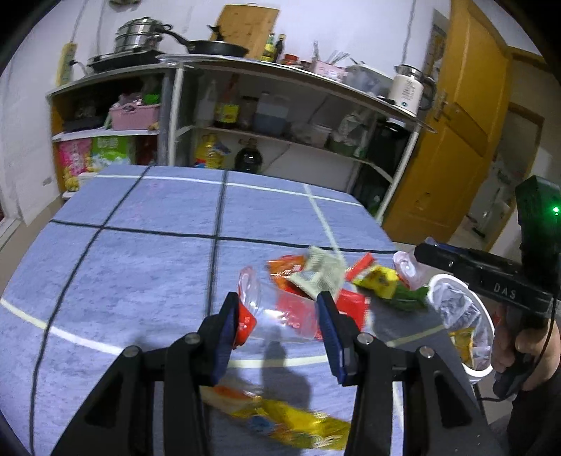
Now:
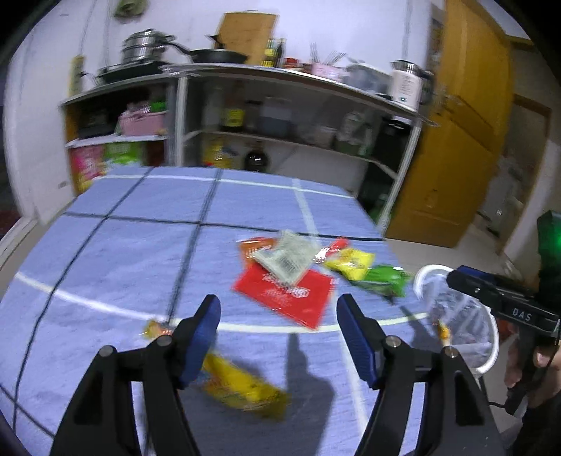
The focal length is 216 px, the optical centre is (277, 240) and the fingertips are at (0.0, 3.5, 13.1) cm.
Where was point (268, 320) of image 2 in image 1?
[313, 350]
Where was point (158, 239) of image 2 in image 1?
[169, 258]
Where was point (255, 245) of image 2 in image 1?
[285, 264]
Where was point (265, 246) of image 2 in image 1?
[295, 265]
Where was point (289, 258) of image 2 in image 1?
[326, 280]
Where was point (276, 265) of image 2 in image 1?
[314, 289]
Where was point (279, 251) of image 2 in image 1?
[316, 273]
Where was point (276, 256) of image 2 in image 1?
[314, 278]
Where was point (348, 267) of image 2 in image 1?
[379, 285]
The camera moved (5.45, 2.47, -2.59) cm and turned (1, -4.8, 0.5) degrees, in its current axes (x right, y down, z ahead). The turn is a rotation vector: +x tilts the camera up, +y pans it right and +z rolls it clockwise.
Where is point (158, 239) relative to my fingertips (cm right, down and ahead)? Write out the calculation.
Match in image 1: (169, 258)
Lens distortion: too large to triangulate
Estimated depth ≈ 24.3 cm
Right of the camera ≈ -15.0 cm
Down from the camera ≈ -0.1 cm
From the fingertips = (right, down, depth) - fingertips = (-15.0, -0.1, 24.3) - (0.0, 3.5, 13.1) = (-15.0, -3.6, 11.2) cm
Between the fingers? no
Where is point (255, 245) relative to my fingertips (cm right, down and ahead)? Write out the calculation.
Match in image 1: (285, 264)
Lens distortion: small
Without the rotation = (285, 264) rotated by (-1, 4.8, -0.5) degrees = (303, 268)
Shift in x = 303 - 255 = 48 px
Pixels from centre = 303 - 277 = 26 px
Depth = (focal length · move right - pixels from centre · move ahead) / shift = (216 · 5.45 - 26 · (-2.59)) / 48 = (1177.2 - (-67.34)) / 48 = 1244.54 / 48 = 25.9 cm
Right of the camera = (x - centre x) · depth / focal length = (255 - 277) · 25.9 / 216 = -2.6 cm
Down from the camera = (y - centre y) · depth / focal length = (245 - 240) · 25.9 / 216 = 0.6 cm
From the fingertips = (right, down, depth) - fingertips = (-2.6, 0.6, 25.9) - (0.0, 3.5, 13.1) = (-2.6, -2.9, 12.8) cm
Between the fingers? no
